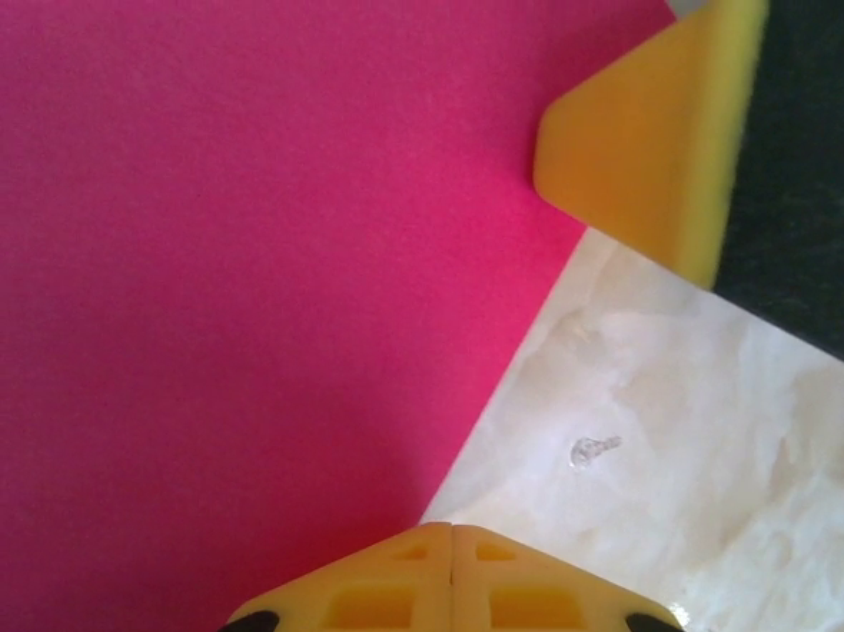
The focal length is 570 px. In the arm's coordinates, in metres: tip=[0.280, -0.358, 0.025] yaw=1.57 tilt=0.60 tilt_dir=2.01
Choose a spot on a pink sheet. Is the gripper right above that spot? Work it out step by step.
Pink sheet: at (283, 253)
Spot straight below the gripper: (425, 528)
Offset right in the image ~ -0.023 m
Offset up in the image ~ 0.050 m
Image right, in the arm's axes = (cos(yaw), sin(yaw)) = (cos(1.57), sin(1.57)) = (0.001, 1.000)
Image up, in the arm's axes = (-sin(yaw), cos(yaw)) = (-1.000, 0.001)
Move = offset right * image right + offset up * image up = -0.023 * (0.001, 1.000) + 0.050 * (-1.000, 0.001) = (-0.050, -0.023) m
Target = tip + move = (0.280, -0.358) + (-0.050, -0.023) = (0.230, -0.381) m
Distance to move = sqrt((-0.050)**2 + (-0.023)**2) = 0.055 m
Lined up (within 0.02 m)? 0.055 >= 0.02, so no
